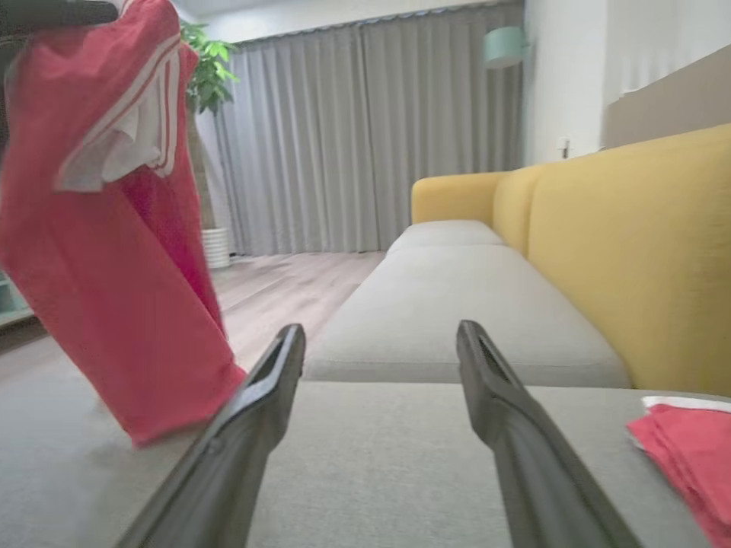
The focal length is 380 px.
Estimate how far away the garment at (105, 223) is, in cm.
30.3
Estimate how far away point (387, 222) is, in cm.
373.1
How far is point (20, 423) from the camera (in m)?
0.425
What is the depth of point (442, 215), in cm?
277.3
